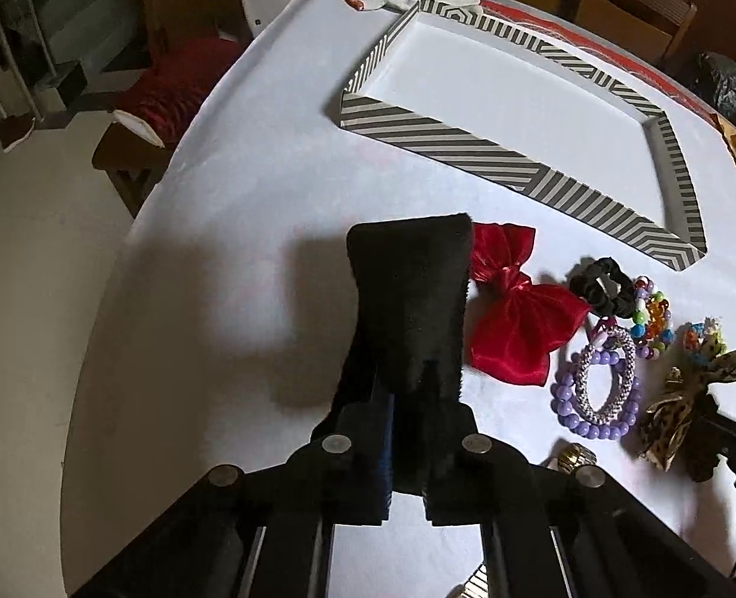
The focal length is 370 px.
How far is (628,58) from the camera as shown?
16.69 inches

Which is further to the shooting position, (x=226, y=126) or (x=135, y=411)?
(x=226, y=126)

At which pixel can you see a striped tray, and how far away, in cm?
(468, 146), 22.7 cm

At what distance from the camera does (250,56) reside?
0.974 ft

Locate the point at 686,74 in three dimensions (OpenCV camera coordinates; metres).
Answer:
(0.857, -0.612, 0.564)

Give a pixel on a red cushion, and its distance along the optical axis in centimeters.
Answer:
(176, 87), 69.2 centimeters

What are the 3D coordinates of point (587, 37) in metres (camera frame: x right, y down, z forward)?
(0.365, -0.449, 0.422)

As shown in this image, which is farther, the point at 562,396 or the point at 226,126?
the point at 226,126

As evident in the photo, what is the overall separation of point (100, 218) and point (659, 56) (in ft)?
6.194

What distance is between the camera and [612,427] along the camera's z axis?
0.611ft

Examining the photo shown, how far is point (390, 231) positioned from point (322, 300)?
84 millimetres

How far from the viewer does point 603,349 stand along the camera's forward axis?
20.8 cm

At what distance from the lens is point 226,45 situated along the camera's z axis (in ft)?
2.521

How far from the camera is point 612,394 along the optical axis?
0.198 meters

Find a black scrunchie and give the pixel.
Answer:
(602, 287)

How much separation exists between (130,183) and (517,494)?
0.985 meters

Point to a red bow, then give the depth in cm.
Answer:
(515, 319), 18.9 cm

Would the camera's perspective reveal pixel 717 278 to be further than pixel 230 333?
Yes

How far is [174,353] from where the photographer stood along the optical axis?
0.604 ft

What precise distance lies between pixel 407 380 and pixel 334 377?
0.289ft

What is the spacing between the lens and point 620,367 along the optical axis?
20.2 cm
